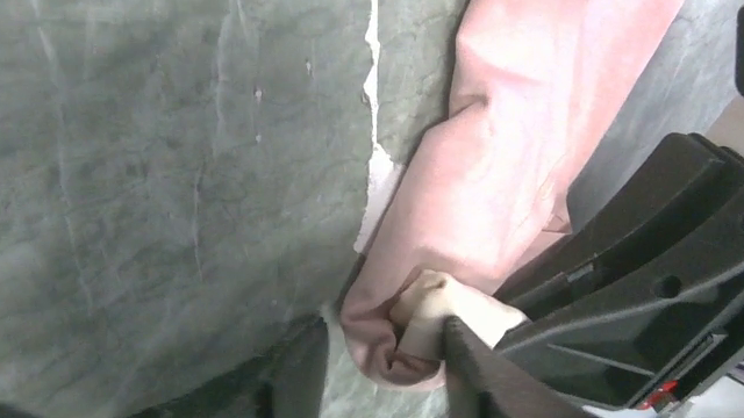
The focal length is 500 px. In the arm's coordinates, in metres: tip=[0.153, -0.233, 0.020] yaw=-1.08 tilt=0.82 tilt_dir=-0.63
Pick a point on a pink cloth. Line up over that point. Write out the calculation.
Pink cloth: pixel (558, 38)
Spot straight below the gripper: (367, 312)
Error right in the picture: about 0.071 m
Error up in the picture: about 0.072 m
Picture right, in the arm's axes = (cos(yaw), sin(yaw)) = (cos(-1.08), sin(-1.08)) = (0.471, -0.882)
Picture up, in the arm's axes = (-sin(yaw), cos(yaw)) = (0.882, 0.471)
Move = error right * picture right + error up * picture up = 0.071 * (0.471, -0.882) + 0.072 * (0.882, 0.471) = (0.097, -0.029) m
Target = tip + move = (0.153, -0.233) + (0.097, -0.029) = (0.250, -0.262) m
Length of the move = sqrt(0.097^2 + (-0.029)^2) = 0.101 m
Lined up before the move (within 0.02 m)? 0.101 >= 0.02, so no
